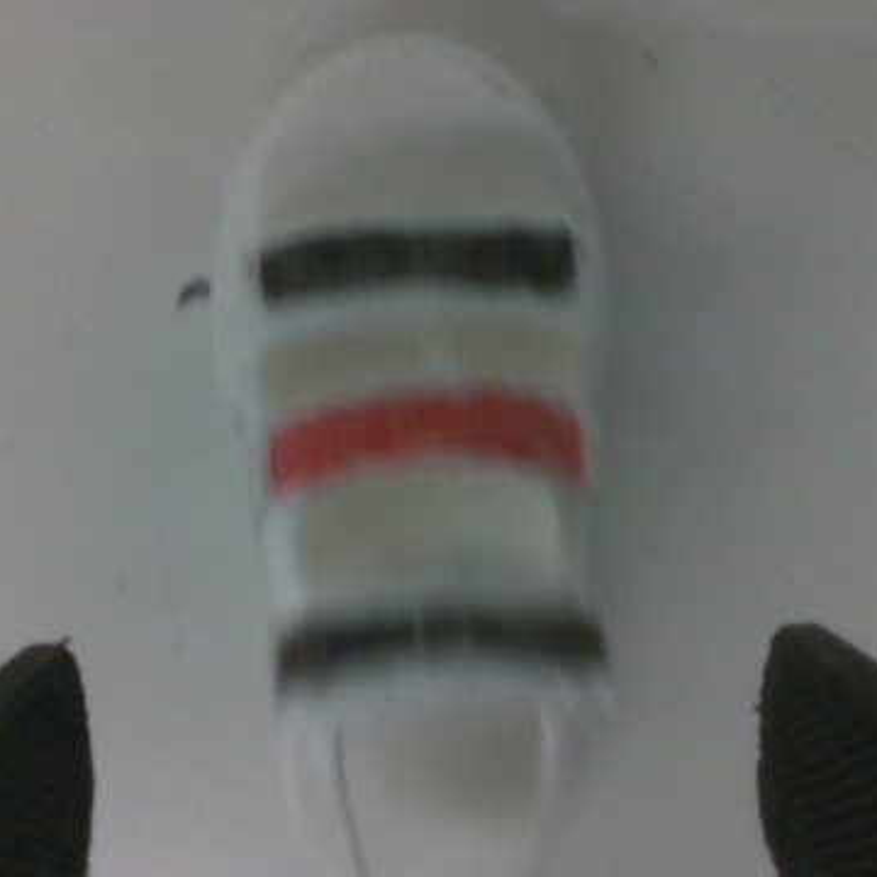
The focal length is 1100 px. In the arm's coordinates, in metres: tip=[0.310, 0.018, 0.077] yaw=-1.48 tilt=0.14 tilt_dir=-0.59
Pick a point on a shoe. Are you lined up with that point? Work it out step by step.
Shoe: at (422, 439)
Where the gripper would land: (399, 634)
Error right in the image ≈ 0.004 m
Error up in the image ≈ 0.024 m
Image right, in the arm's axes = (cos(yaw), sin(yaw)) = (cos(-1.48), sin(-1.48)) = (0.091, -0.996)
Image up, in the arm's axes = (-sin(yaw), cos(yaw)) = (0.996, 0.091)
Move = error right · image right + error up · image up = 0.004 · (0.091, -0.996) + 0.024 · (0.996, 0.091) = (0.024, -0.002) m
Target = tip + move = (0.310, 0.018) + (0.024, -0.002) = (0.334, 0.016) m
Distance to move = √(0.024² + (-0.002)²) = 0.024 m
Lined up (within 0.02 m)? 0.024 ≥ 0.02, so no
